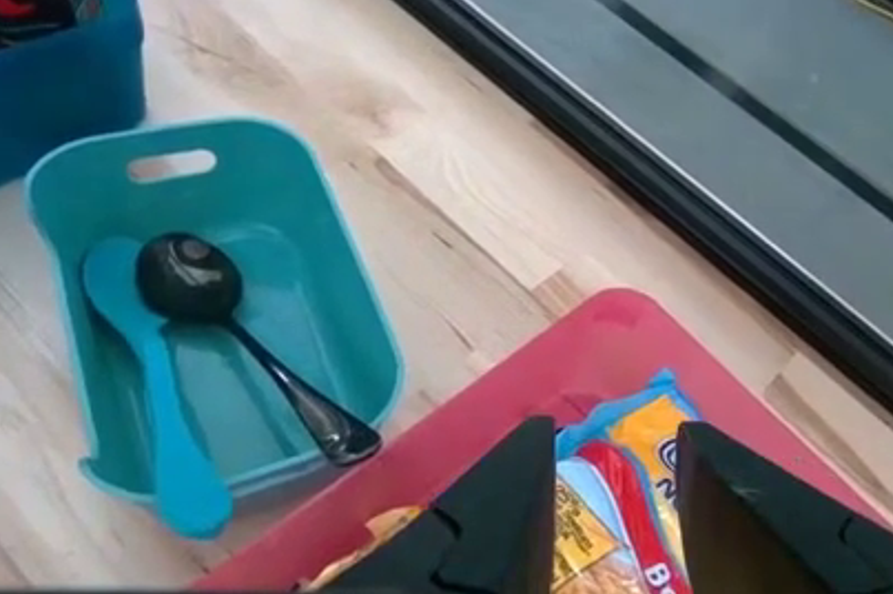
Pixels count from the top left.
Input: In a NumPy image array indexed as img[row, col] with row 0 at the top, is the row index of the blue spoon located at x=193, y=499 smaller than that of the dark spoon located at x=189, y=278?
[A] yes [B] no
Output: [B] no
Input: Which side of the image is free of the dark spoon located at x=189, y=278, right or left?
[A] left [B] right
Output: [B] right
